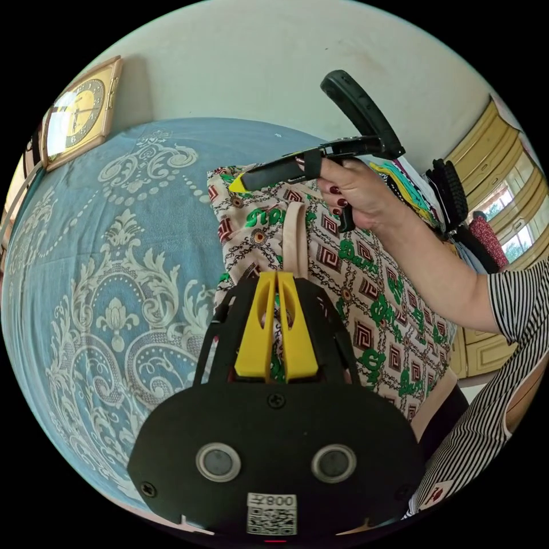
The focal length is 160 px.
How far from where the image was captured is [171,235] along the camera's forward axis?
8.08 inches

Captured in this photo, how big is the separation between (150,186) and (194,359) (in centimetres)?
31.7

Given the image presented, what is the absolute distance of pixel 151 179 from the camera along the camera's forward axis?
0.226 meters

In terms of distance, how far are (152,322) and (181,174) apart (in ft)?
0.947

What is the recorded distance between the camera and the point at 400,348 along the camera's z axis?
10.19 inches

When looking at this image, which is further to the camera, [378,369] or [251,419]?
[378,369]

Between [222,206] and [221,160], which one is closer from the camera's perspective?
[222,206]

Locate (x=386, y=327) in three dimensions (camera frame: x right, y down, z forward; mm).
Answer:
(213, 93, 262)

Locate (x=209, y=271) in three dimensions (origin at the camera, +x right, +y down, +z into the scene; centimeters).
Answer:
(-9.1, -1.1, 20.6)

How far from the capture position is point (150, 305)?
16.4 cm

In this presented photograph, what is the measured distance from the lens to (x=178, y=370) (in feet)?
0.489

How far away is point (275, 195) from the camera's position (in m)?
0.298

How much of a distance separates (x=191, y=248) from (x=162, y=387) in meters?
0.187

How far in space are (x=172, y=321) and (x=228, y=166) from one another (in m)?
0.334

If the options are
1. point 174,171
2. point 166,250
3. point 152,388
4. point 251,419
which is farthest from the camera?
point 174,171

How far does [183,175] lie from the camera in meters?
0.253

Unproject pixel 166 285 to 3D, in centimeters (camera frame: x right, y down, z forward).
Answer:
(-14.3, 0.7, 18.0)

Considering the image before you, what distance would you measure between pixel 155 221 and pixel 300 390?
0.943 feet

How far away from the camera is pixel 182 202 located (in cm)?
23.0

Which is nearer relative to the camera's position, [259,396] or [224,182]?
[259,396]

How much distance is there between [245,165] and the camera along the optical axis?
315mm

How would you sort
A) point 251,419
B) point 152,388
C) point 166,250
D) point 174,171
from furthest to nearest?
1. point 174,171
2. point 166,250
3. point 152,388
4. point 251,419

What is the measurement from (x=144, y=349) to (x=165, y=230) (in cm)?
17.0
